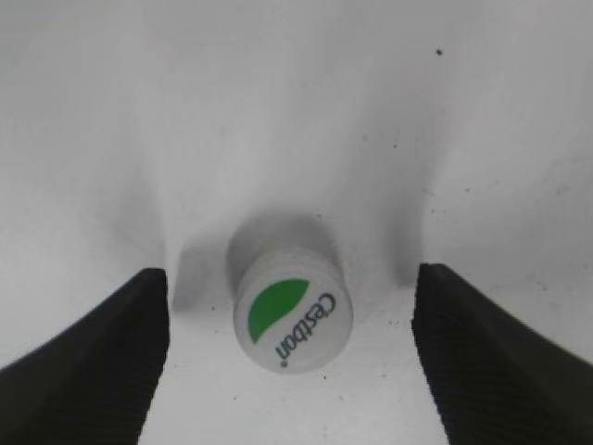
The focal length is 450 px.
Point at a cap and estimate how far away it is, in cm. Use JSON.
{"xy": [291, 317], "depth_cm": 11.2}
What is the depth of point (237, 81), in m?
0.109
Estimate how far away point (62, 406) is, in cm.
6.8
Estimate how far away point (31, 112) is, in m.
0.110
